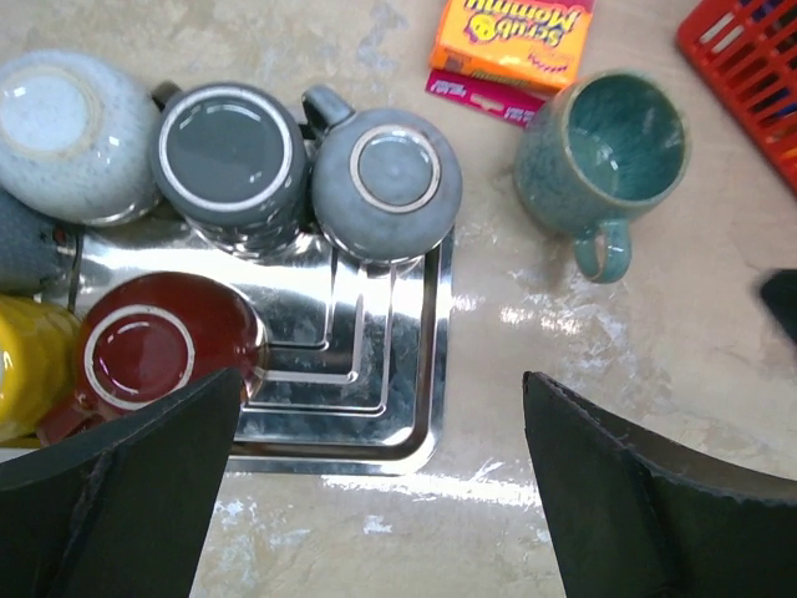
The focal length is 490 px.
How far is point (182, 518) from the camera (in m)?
0.109
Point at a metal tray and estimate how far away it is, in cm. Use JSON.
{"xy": [346, 404], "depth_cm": 35.2}
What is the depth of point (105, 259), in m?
0.334
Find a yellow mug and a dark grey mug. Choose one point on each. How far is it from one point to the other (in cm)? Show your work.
Yellow mug: at (37, 330), depth ≈ 26.7 cm
Dark grey mug: at (228, 155), depth ≈ 26.5 cm
Difference in the image plane ≈ 14.5 cm
Depth difference = 26.7 − 26.5 = 0.2 cm
Distance = √(difference in the image plane² + depth difference²) = √(14.5² + 0.2²) = 14.5 cm
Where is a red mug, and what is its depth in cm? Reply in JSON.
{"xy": [167, 329], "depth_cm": 25.8}
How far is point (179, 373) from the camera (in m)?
0.257
